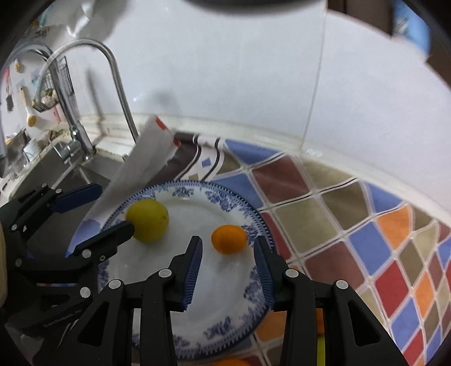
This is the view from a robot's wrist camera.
Operator: With the gripper opened to 6 cm, will the orange at x=229, y=239 fit between the fingers?
Robot: yes
Operator: hey which is further back, the plate at x=225, y=324 or the yellow-green fruit at x=148, y=216
Robot: the yellow-green fruit
Operator: Which one is more in the foreground, the colourful tiled mat at x=366, y=225 or the orange at x=229, y=239?
Robot: the orange
